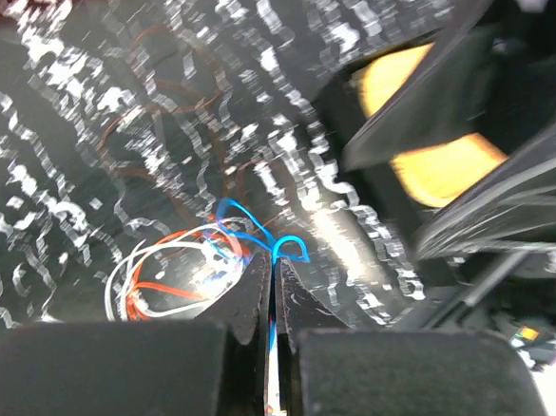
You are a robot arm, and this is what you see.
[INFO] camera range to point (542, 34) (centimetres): 16.4
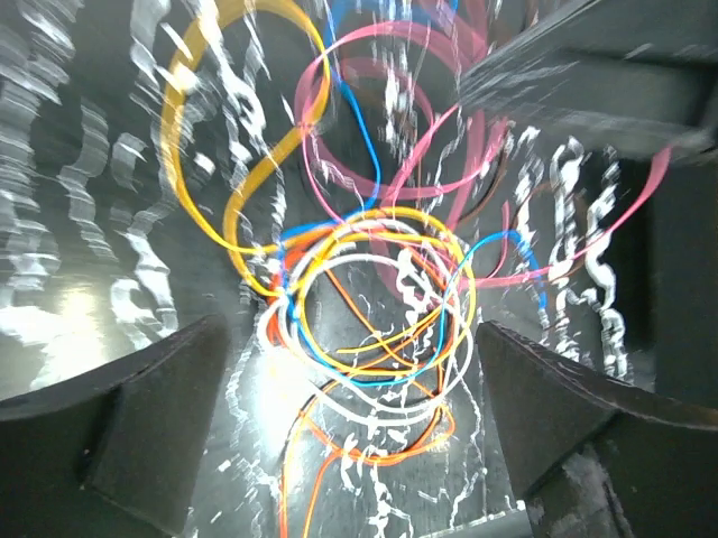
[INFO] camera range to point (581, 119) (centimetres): 13.4
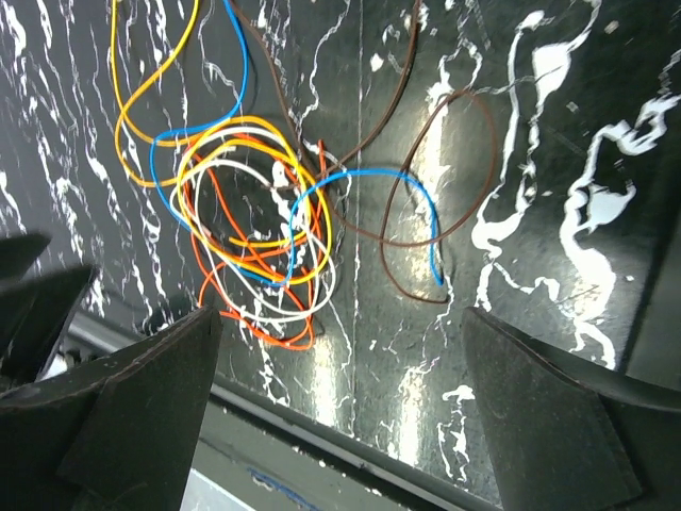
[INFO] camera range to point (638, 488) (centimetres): 6.3
